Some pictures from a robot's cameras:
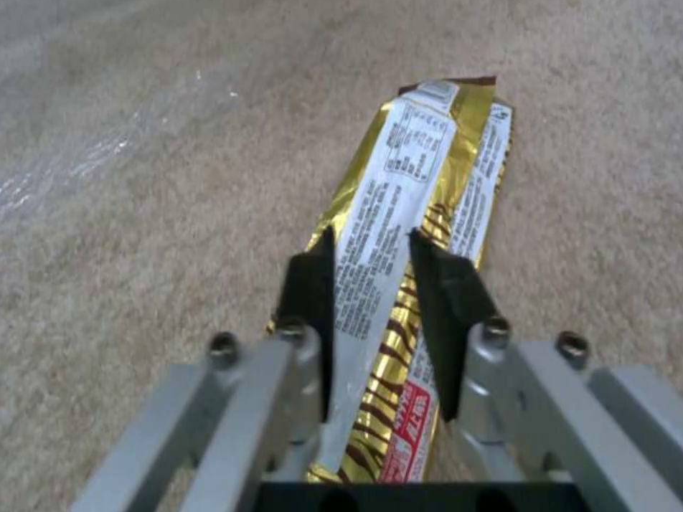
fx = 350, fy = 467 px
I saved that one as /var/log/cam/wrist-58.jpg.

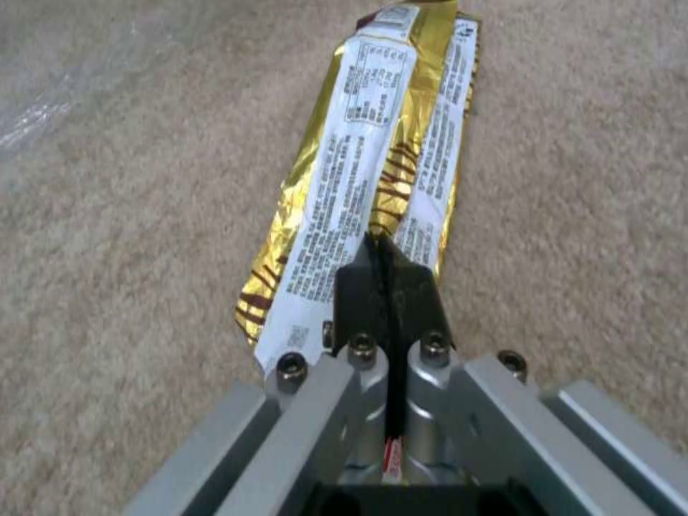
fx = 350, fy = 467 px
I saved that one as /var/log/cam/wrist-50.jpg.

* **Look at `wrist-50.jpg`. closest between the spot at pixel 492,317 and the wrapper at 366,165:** the spot at pixel 492,317
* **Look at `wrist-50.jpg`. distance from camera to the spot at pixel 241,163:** 0.17 m
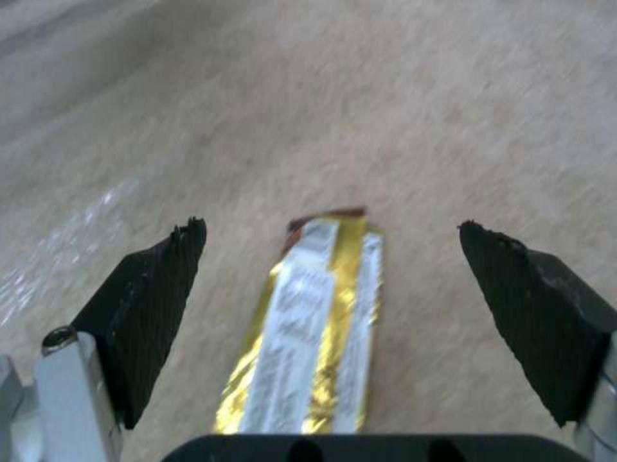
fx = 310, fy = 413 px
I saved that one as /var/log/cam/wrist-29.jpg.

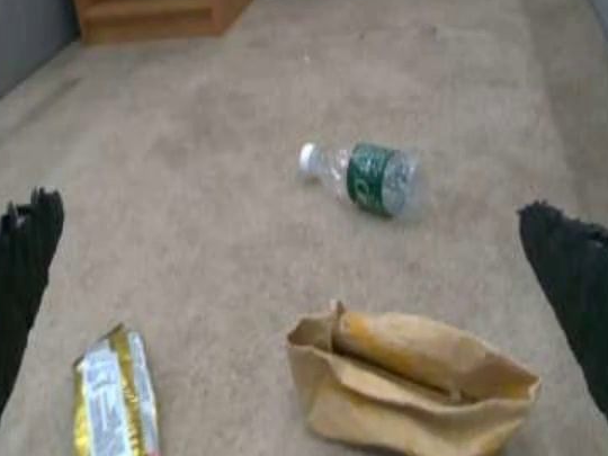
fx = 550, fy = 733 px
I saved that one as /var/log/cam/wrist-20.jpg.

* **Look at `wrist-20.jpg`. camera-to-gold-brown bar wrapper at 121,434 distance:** 0.46 m
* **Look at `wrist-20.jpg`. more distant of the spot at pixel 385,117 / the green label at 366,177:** the spot at pixel 385,117
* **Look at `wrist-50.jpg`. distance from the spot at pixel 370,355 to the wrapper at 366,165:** 0.08 m
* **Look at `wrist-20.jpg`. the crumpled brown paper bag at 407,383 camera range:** 0.45 m
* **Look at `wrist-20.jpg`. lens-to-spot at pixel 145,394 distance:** 0.50 m
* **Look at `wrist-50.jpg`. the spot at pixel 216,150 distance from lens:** 0.17 m
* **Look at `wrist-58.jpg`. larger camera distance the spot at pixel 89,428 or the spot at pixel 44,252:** the spot at pixel 44,252
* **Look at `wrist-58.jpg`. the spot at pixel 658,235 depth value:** 0.16 m
